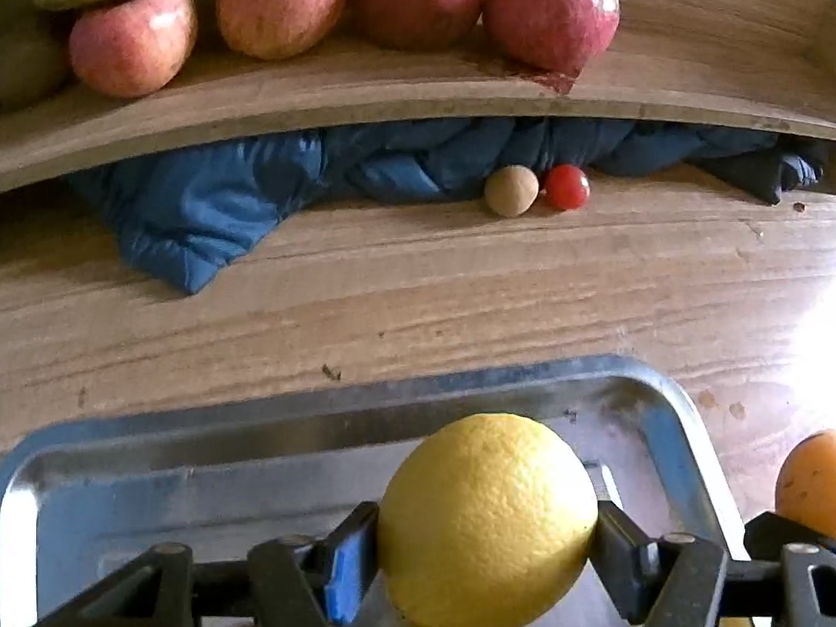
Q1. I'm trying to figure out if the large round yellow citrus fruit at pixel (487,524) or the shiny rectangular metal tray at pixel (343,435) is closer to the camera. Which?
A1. The large round yellow citrus fruit is the nearer one.

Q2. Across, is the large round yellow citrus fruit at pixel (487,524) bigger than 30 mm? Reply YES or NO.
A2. YES

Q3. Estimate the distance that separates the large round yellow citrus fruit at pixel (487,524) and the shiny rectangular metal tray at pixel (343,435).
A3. Roughly 11.0 cm in a straight line.

